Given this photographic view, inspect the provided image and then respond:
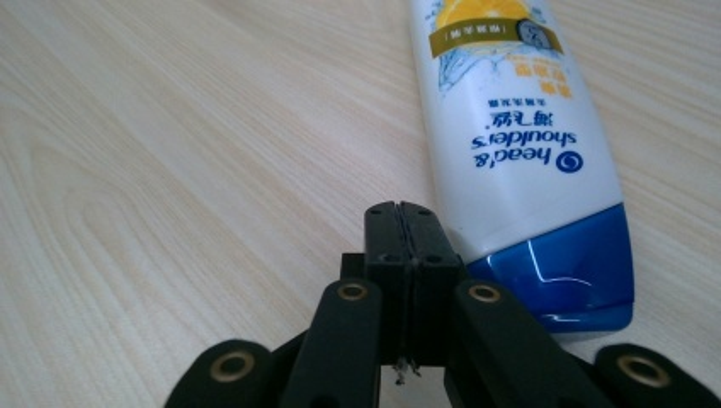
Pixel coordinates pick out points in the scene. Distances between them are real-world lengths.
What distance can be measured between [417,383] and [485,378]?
0.044m

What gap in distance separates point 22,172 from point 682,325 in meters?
0.274

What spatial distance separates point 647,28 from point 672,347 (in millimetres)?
146

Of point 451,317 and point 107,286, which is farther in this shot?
point 107,286

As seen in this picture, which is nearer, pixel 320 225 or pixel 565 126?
pixel 565 126

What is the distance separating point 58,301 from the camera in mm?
142

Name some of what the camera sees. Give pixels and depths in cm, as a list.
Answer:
- bottle (510, 145): 11.3 cm

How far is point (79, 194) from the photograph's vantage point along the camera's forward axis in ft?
0.540

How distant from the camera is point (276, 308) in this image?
13.2 centimetres

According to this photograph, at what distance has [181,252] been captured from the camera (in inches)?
5.75

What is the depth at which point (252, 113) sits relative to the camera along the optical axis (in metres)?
0.175

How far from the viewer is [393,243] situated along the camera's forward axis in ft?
0.268

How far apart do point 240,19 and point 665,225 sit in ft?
0.732

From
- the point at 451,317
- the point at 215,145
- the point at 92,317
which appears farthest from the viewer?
the point at 215,145

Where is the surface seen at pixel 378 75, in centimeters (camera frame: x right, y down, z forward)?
(0.9, -6.2, 17.8)

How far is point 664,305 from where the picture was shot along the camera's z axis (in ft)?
0.391

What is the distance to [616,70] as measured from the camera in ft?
0.539

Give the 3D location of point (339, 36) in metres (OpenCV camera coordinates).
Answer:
(-0.011, -0.087, 0.193)
